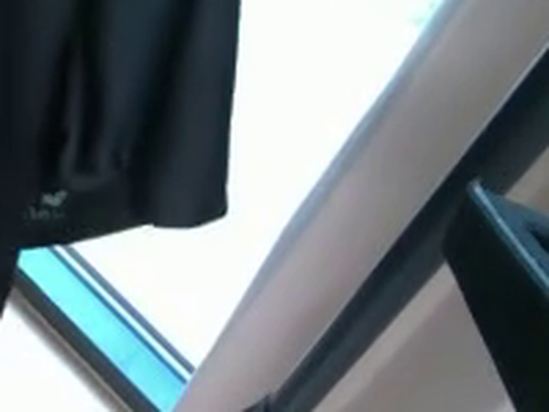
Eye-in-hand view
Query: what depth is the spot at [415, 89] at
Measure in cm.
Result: 52.5 cm
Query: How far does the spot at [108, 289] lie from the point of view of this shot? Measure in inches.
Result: 55.0 in
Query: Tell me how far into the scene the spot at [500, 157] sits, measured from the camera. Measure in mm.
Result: 304 mm
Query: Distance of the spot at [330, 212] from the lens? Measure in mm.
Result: 604 mm
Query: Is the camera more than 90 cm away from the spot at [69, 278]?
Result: yep
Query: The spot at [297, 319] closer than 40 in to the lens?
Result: yep
